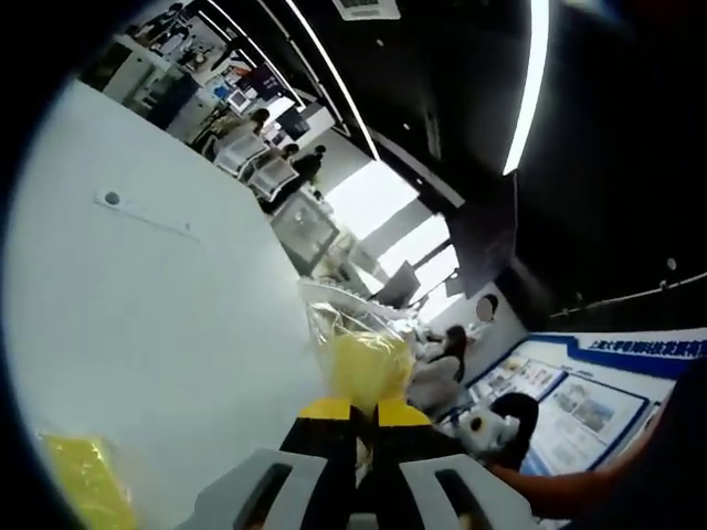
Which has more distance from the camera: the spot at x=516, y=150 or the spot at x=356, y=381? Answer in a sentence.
The spot at x=516, y=150 is farther.

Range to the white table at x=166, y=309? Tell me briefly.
About 25.1 centimeters.

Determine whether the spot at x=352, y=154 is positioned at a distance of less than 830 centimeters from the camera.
yes

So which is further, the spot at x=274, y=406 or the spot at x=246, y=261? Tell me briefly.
Probably the spot at x=246, y=261.

